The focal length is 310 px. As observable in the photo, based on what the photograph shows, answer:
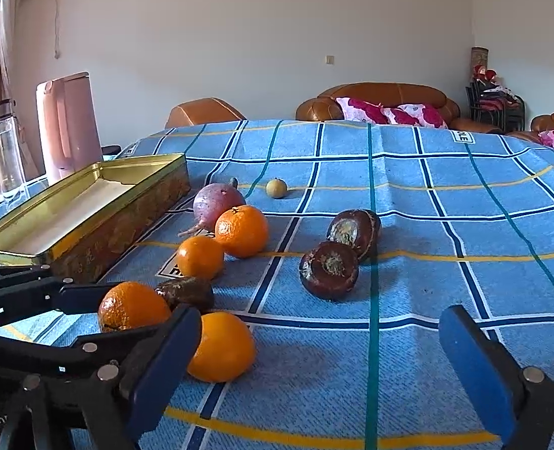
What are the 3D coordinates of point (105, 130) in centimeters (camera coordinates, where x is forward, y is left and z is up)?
(222.8, 145.7, 77.1)

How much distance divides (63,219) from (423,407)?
458mm

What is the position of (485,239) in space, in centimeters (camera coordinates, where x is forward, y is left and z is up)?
(24.0, -19.2, -1.4)

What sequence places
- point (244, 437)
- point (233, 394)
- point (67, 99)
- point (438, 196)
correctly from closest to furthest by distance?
point (244, 437) → point (233, 394) → point (438, 196) → point (67, 99)

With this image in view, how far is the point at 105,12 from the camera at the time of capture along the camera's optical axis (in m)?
1.796

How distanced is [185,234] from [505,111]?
12.867 ft

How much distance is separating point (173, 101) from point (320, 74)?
4.618ft

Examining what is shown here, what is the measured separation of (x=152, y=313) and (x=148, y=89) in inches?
102.13

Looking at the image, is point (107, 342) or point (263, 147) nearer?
point (107, 342)

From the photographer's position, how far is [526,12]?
225.4cm

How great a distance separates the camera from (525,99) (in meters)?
2.765

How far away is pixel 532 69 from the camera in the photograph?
252.4 cm

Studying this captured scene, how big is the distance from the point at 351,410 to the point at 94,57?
278.1 cm

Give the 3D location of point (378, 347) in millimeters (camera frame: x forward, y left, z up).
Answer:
(156, -55, -69)

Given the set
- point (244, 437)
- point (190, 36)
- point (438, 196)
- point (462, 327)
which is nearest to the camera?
point (462, 327)

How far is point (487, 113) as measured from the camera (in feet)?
9.650

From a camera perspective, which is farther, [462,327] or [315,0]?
[315,0]

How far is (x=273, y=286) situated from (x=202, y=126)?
0.445 metres

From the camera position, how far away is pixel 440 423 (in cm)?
10.5

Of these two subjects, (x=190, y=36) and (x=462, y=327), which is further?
(x=190, y=36)

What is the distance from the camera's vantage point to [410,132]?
0.439 m

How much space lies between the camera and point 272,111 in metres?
2.726

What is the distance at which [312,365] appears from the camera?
15.3cm
